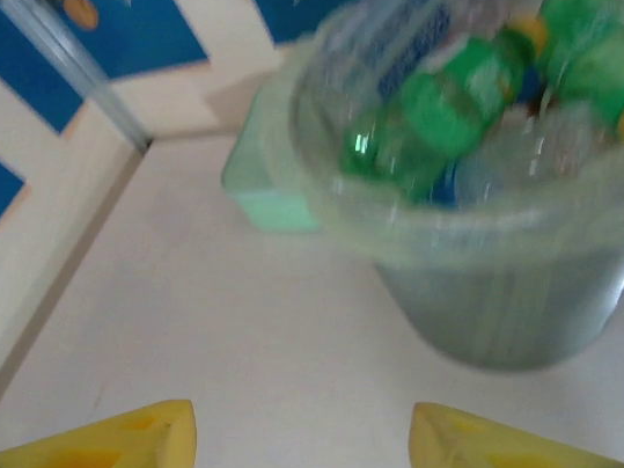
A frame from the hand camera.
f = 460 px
<question>gripper to the blue label at pixel (x=432, y=34): go left or go right? Tell me briefly.</question>
<answer>Hmm, right.</answer>
<question>What is the projected distance from the fingertips to the blue label at pixel (x=432, y=34) along the approach direction? Answer in a sentence.</question>
<answer>The blue label at pixel (x=432, y=34) is 11.2 inches ahead.</answer>
<question>Seen from my wrist camera, is the blue label at pixel (x=432, y=34) above or below my line, and how far? Answer in a sentence.</question>
<answer>Nudge it 2.8 inches up.</answer>
